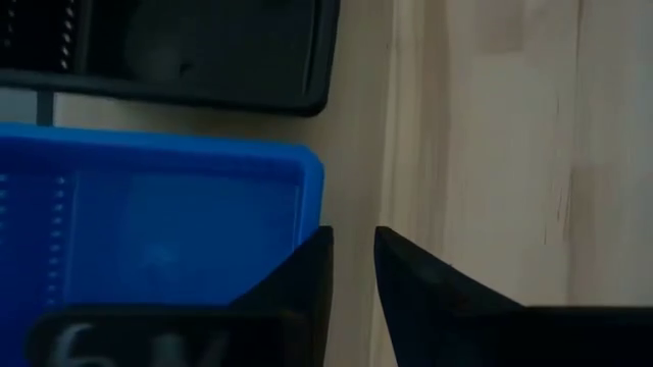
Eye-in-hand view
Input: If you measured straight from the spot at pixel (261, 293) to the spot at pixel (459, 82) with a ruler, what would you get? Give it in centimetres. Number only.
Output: 30.4
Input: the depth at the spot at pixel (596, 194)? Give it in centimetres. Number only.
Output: 29.6
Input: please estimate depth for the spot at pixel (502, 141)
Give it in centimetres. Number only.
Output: 30.4
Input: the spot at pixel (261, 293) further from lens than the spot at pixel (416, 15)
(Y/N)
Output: N.
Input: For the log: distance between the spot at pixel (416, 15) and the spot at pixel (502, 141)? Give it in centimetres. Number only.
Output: 14.4
